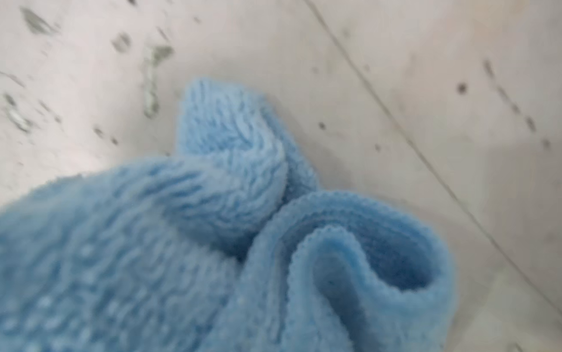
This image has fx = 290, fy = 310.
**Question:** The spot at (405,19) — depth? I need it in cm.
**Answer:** approx. 6.2 cm

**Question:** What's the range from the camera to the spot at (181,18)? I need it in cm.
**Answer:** approx. 8.1 cm

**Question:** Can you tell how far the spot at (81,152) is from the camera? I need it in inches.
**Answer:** approx. 4.5 in

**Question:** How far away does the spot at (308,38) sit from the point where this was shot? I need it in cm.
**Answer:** approx. 7.0 cm

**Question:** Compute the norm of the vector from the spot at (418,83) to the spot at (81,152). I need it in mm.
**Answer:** approx. 115 mm

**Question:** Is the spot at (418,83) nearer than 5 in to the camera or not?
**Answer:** yes

